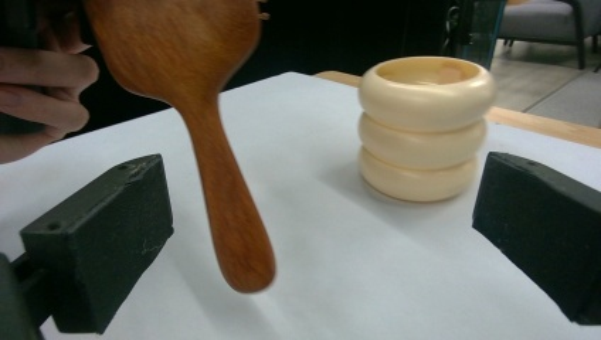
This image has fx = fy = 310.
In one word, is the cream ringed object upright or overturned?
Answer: Upright
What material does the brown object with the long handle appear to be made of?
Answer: It appears to be made of polished wood.
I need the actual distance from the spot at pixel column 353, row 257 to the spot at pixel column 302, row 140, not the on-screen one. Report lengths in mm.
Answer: ~188 mm
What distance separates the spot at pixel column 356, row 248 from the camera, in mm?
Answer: ~225 mm
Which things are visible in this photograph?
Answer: A brown wooden brush-like object, a cream ringed container, a hand, dark gripper jaws, a white-topped table and part of a grey seat are visible.
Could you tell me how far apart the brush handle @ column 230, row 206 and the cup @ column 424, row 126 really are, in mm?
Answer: ~150 mm
